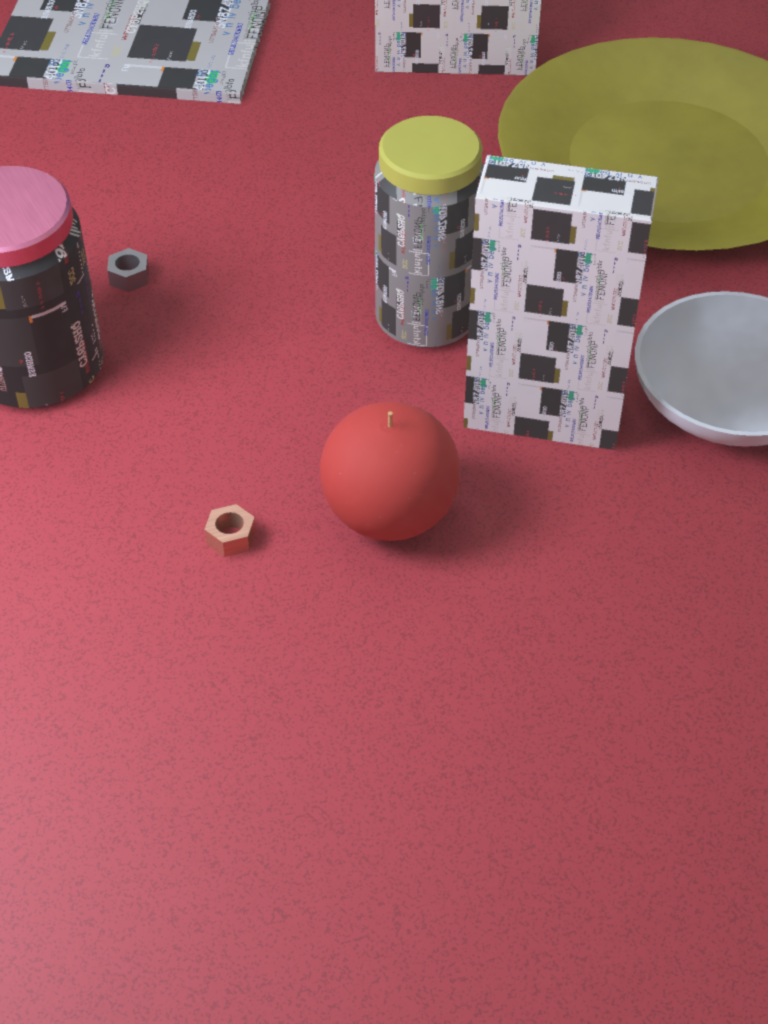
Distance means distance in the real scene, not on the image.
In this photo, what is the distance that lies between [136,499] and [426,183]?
25.3cm

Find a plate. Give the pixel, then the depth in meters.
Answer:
(657, 130), 1.193 meters

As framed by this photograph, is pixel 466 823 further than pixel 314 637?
No

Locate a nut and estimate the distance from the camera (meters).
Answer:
[131,264], 1.093 meters

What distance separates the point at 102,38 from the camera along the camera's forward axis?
1262 mm

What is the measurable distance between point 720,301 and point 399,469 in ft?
0.907

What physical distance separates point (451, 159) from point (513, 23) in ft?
1.019

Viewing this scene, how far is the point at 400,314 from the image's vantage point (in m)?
1.024

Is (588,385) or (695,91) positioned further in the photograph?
(695,91)

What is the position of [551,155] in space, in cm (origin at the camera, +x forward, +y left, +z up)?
(116.6, -12.1, 25.7)

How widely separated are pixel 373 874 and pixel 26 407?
38.4 centimetres

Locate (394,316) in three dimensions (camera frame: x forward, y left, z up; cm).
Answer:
(102.9, -0.7, 12.5)

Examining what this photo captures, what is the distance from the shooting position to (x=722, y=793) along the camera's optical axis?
2.725 feet

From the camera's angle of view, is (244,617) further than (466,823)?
Yes

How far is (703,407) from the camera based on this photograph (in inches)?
39.61

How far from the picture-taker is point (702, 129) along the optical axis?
119.4cm

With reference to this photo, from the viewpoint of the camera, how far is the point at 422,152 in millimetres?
955

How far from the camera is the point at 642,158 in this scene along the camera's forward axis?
1.171m

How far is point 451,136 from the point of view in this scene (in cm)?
96.5
